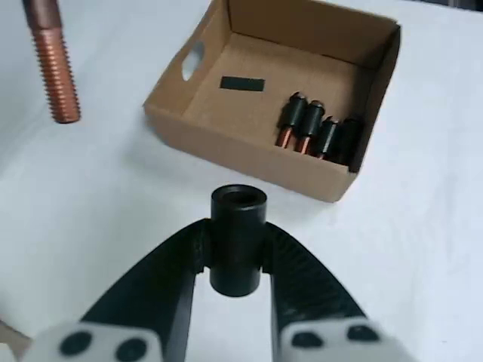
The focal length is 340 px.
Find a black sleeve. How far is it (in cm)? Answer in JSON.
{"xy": [238, 219], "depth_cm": 12.4}
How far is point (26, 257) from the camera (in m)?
0.310
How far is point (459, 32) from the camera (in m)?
0.401
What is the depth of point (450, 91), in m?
0.364
